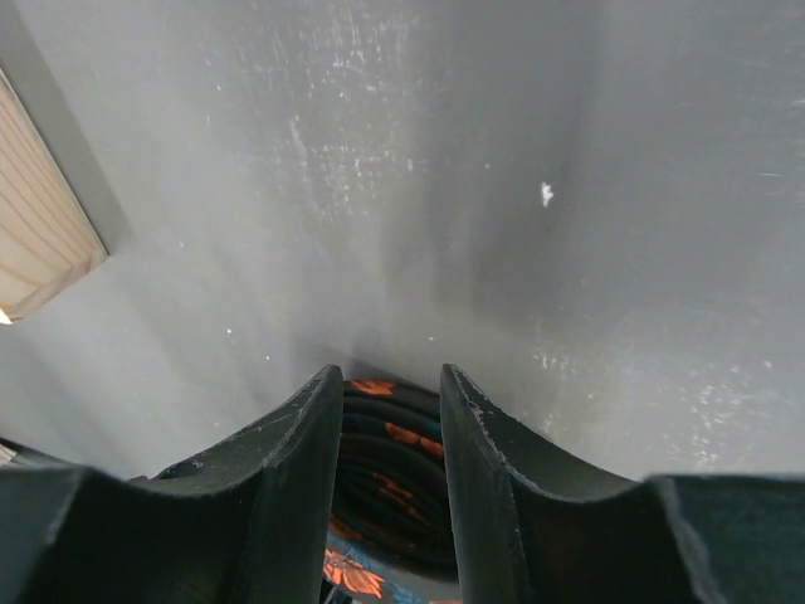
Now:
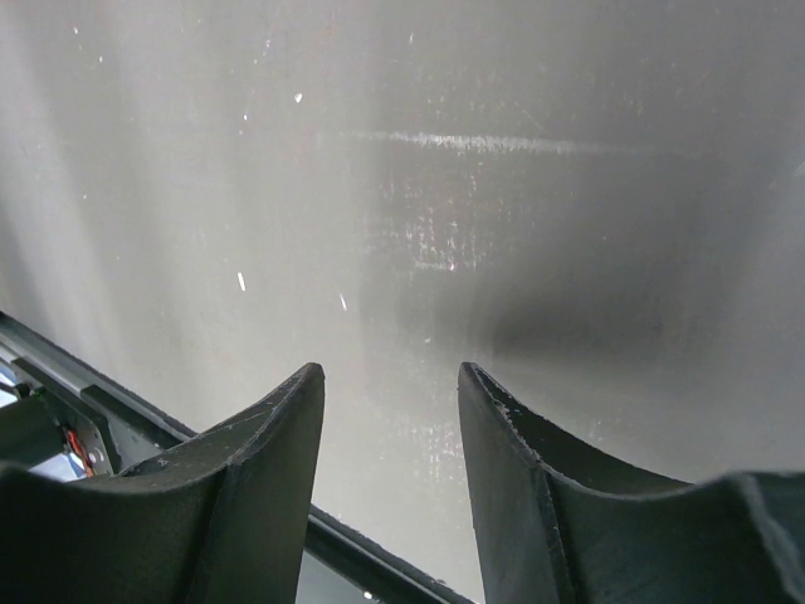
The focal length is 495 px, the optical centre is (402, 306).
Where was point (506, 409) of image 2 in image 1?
on the gripper
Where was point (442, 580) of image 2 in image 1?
out of view
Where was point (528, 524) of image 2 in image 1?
on the gripper
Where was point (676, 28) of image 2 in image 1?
out of view
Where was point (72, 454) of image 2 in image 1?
hidden
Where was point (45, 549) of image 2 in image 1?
on the gripper
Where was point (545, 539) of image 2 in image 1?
on the gripper
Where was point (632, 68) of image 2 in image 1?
out of view
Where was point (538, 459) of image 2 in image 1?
on the gripper
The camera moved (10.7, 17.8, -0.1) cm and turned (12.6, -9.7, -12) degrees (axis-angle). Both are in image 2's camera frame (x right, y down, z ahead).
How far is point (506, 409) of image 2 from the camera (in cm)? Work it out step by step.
In image 1: it moves with the camera, so can't triangulate
Depth by eye: about 10.4 cm
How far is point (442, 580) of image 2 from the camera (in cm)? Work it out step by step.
In image 1: out of view, so can't triangulate
Depth by eye: about 21.2 cm
